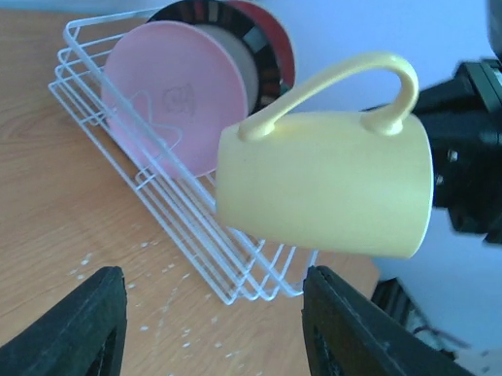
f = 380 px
[request] Which horizontal direction in the frame leads the mug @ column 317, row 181 to the pink plate @ column 179, row 79?
A. left B. right
[reply] A
[request] With the mug as the fixed target, is the pink plate @ column 179, row 79 moved down or up in the image?
A. up B. down
[reply] B
[request] How does the pink plate @ column 179, row 79 compare with the mug in distance from the camera? Select farther or closer.
A. farther B. closer
[reply] A
